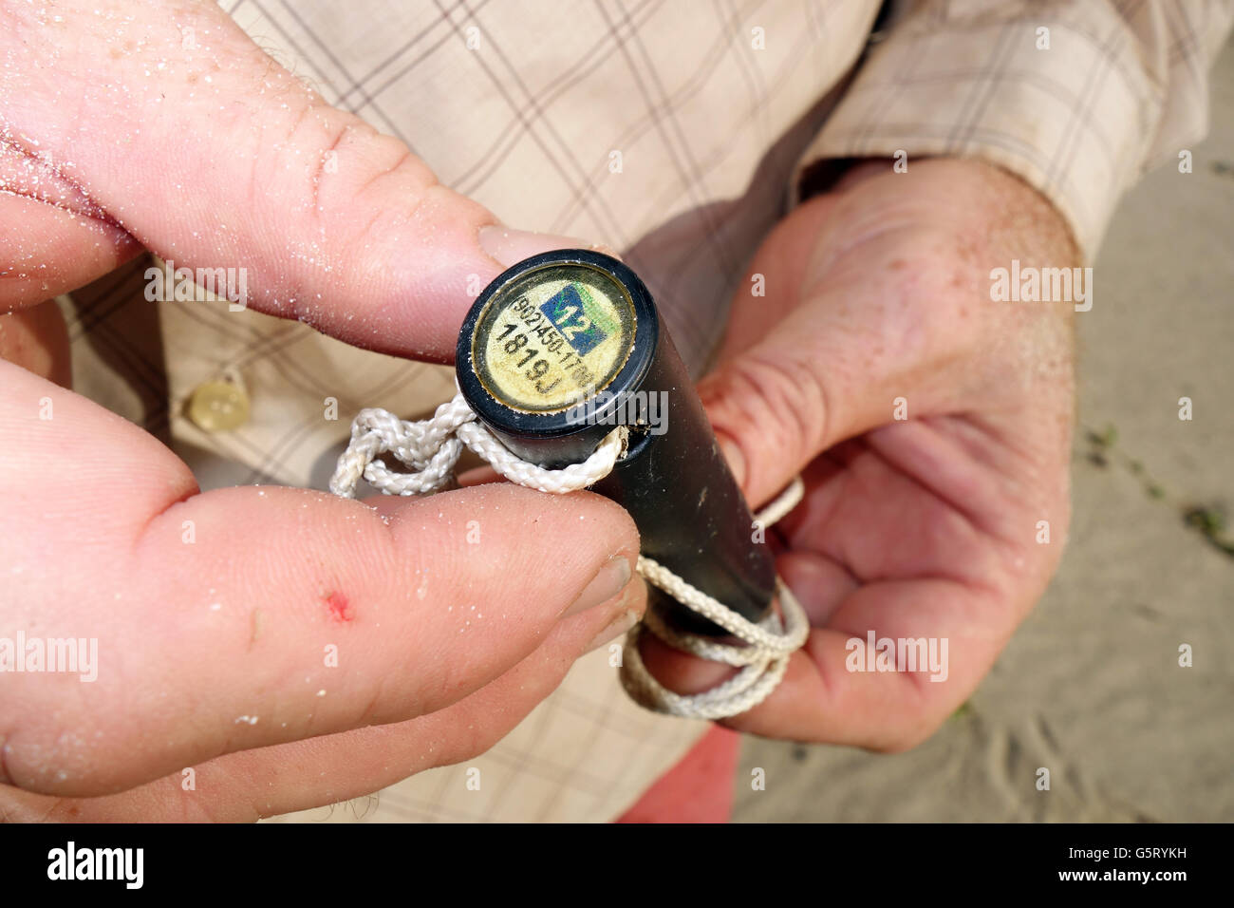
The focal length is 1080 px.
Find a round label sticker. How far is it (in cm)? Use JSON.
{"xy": [553, 337], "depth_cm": 16.8}
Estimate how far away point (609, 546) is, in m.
0.184
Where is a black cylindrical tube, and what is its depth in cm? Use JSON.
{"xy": [600, 383], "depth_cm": 16.4}
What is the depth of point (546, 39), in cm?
24.0
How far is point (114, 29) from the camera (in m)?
0.173
